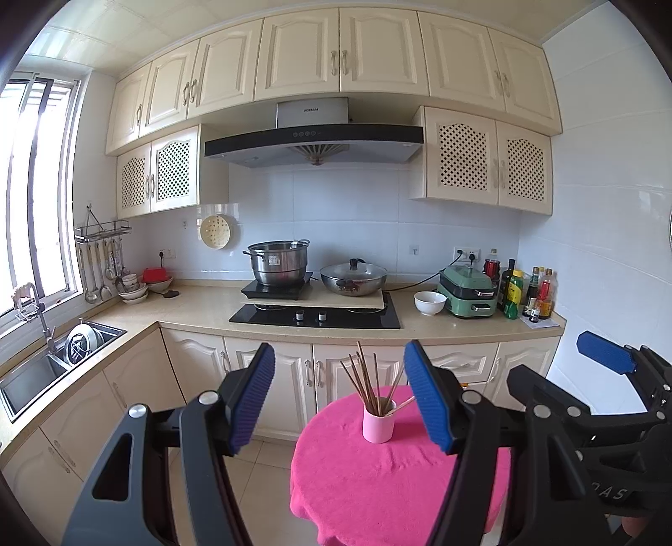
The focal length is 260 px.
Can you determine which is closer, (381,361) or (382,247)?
(381,361)

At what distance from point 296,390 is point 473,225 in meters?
1.300

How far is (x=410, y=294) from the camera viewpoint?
1383 millimetres

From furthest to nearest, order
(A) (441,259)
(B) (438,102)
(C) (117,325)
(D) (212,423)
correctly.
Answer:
(A) (441,259)
(C) (117,325)
(B) (438,102)
(D) (212,423)

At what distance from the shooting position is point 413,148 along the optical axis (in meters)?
0.890

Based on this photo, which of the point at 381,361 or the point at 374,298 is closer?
the point at 381,361

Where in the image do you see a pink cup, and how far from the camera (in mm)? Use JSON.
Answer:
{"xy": [378, 423], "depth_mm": 546}

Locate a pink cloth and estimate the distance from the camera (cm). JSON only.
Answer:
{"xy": [377, 483], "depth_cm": 44.4}

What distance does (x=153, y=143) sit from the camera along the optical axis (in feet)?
3.400

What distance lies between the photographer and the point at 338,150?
3.620 feet

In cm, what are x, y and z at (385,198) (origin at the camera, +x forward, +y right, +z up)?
(134.8, 25.8, 45.1)

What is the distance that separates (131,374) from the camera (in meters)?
0.815

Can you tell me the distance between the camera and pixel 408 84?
2.595 ft

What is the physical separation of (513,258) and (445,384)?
5.488 feet

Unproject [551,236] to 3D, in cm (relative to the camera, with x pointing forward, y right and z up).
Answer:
(99.1, 110.8, 23.3)

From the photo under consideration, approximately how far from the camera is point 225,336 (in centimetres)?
102.3

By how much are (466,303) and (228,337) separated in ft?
3.430

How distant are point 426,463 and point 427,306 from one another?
713 mm

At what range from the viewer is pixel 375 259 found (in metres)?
1.449

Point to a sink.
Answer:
[37, 366]
